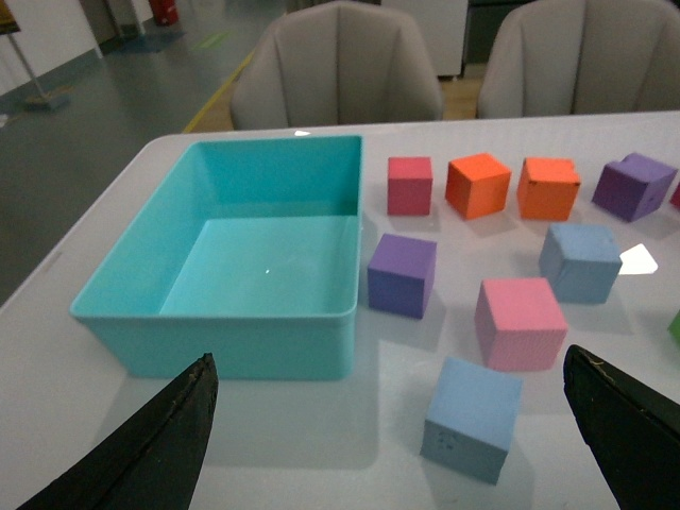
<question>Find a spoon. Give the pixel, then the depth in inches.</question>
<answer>The camera can't see the spoon from here.</answer>
<question>Is the point at (536, 201) at less than 12 in from the camera? Reply YES or NO.</question>
<answer>NO</answer>
<question>closer one? the point at (554, 92) / the point at (430, 321)
Use a full sentence.</question>
<answer>Looking at the point at (554, 92) and the point at (430, 321), the camera sits closer to the point at (430, 321).</answer>
<question>Under 20 in from the camera, the blue block at (578, 262)? Reply YES or NO.</question>
<answer>YES</answer>
